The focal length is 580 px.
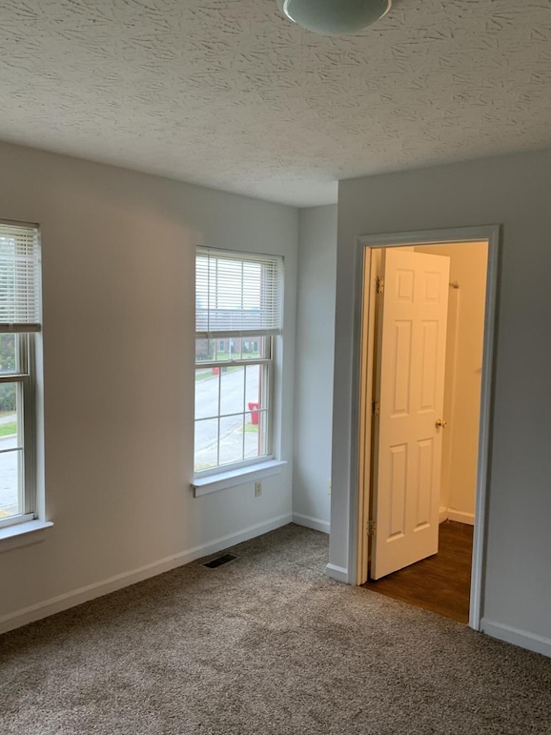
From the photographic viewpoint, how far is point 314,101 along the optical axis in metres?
2.15

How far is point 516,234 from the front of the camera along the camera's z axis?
2817 millimetres

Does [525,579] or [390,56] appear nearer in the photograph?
[390,56]

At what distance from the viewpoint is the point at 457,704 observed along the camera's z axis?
244 cm

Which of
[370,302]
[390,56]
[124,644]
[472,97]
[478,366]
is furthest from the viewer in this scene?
[478,366]

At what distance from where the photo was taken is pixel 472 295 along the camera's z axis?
4552 mm

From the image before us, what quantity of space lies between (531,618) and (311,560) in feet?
4.73

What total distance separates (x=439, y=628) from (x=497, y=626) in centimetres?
28

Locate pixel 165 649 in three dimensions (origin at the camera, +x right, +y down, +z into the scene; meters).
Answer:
(-0.53, 1.36, 2.80)

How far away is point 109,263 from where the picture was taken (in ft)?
10.7

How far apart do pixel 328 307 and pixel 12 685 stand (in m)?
3.00

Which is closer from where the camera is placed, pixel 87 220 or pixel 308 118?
pixel 308 118

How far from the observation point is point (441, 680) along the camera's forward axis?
2.60 m

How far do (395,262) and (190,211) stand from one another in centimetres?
132

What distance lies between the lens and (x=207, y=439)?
13.2ft

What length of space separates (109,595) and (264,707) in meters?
1.33

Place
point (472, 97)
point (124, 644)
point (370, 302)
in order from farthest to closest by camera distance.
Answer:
point (370, 302)
point (124, 644)
point (472, 97)

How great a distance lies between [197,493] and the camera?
3.83 m

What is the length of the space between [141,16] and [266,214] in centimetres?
269

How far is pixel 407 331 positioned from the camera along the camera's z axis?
3608 millimetres

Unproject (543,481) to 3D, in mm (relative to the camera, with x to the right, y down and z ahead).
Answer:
(1284, 547, 2789)

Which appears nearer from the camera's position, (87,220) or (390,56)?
(390,56)

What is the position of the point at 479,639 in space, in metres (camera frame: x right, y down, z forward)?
(1.03, 1.37, 2.94)
